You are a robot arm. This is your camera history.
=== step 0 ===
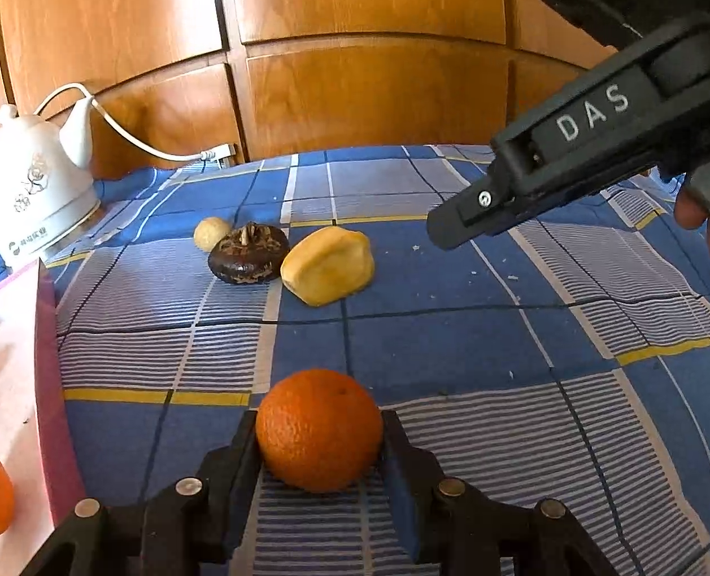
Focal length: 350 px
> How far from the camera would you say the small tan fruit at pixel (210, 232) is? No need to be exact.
22 centimetres
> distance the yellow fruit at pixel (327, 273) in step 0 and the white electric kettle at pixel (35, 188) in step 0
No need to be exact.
32 centimetres
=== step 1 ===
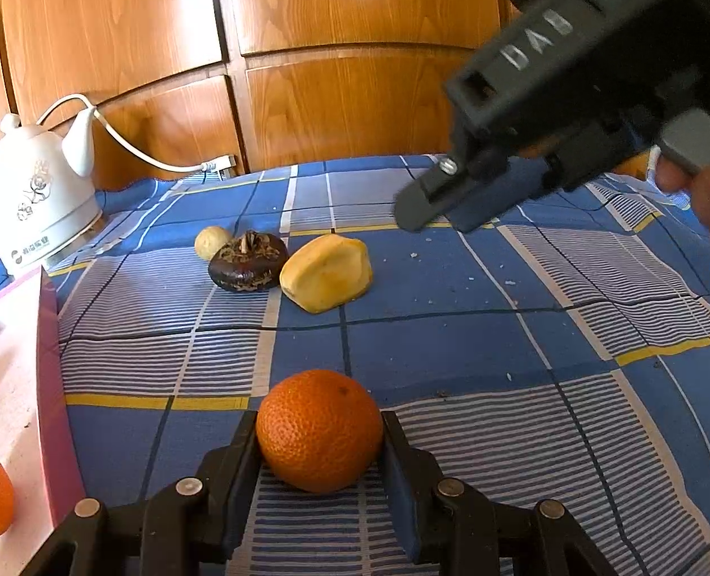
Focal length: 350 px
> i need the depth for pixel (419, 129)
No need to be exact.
45 centimetres
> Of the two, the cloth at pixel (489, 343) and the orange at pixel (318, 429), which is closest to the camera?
the orange
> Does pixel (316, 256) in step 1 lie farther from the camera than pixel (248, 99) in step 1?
no
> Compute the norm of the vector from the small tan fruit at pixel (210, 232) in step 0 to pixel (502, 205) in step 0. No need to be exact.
18 centimetres
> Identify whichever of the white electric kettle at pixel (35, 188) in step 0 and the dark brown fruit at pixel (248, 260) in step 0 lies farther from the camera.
the white electric kettle
